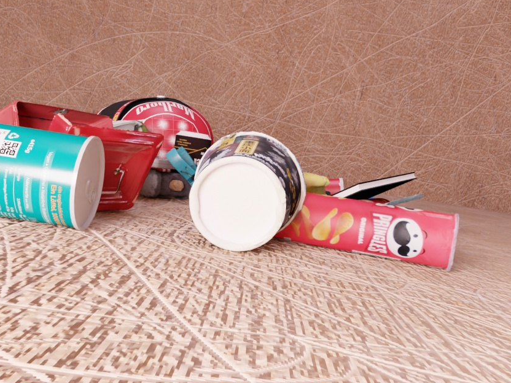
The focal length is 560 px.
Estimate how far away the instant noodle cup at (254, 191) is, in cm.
64.6
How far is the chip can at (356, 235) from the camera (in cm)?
72.1
